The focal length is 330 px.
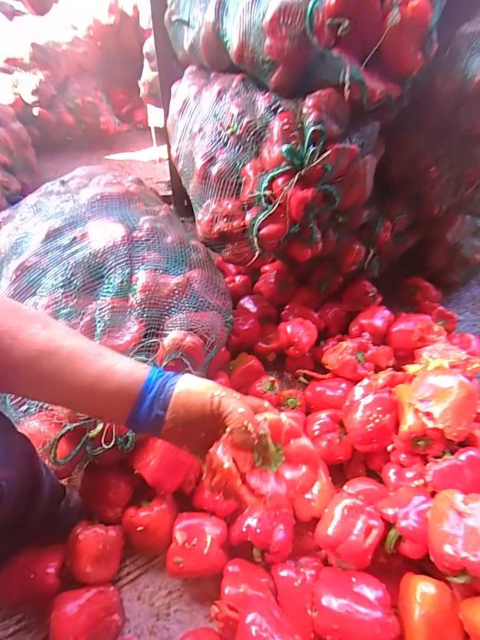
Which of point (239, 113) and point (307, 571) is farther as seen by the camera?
point (239, 113)

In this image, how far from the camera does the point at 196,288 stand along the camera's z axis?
0.63 meters

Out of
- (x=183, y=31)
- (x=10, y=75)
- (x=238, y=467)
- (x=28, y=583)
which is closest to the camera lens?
(x=238, y=467)

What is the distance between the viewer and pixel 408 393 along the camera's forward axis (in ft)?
1.96

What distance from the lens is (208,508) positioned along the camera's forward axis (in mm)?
562

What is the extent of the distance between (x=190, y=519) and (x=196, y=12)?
1.06 metres

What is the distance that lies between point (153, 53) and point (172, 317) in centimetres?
87.3

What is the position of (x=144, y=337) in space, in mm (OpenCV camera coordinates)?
(-164, 31, 564)

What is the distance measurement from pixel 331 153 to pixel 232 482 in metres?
0.59

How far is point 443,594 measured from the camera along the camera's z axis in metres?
0.45

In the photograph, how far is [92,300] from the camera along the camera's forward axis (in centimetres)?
58.9

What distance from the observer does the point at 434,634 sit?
0.43m

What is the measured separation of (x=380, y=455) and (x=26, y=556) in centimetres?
63.2

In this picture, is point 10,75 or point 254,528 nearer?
point 254,528

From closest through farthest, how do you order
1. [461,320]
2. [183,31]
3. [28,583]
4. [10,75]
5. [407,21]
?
[28,583], [407,21], [183,31], [461,320], [10,75]

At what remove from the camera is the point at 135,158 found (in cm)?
147.0

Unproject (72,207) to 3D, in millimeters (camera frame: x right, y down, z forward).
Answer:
(-343, -231, 672)

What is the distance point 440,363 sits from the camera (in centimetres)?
65.7

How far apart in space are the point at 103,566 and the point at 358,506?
1.328ft

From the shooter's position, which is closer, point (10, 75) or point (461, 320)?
point (461, 320)

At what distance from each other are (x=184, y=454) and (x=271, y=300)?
0.44m

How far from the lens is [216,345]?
24.08 inches

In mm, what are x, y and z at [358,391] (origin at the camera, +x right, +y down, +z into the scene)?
(231, 139, 641)
